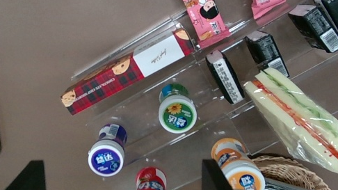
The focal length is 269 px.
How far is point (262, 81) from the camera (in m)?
0.371
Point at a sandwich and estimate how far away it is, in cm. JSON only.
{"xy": [306, 120], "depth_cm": 33.1}
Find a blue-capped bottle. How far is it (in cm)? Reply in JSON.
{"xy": [106, 156], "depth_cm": 40.7}
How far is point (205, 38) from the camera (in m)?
0.467
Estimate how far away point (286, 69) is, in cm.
39.3
